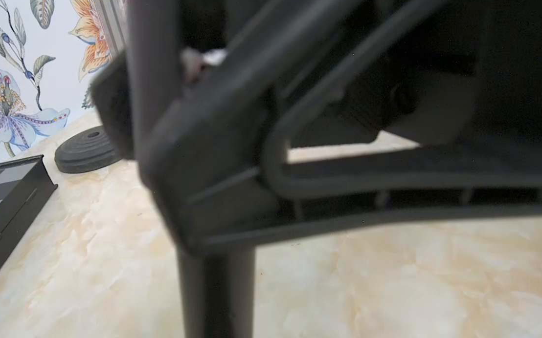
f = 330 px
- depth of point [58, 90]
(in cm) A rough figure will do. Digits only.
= 57
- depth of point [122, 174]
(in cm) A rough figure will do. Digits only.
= 36
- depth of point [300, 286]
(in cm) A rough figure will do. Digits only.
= 20
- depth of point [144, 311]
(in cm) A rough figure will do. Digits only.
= 19
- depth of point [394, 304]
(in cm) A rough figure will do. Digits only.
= 19
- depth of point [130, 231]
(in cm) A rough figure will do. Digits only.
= 27
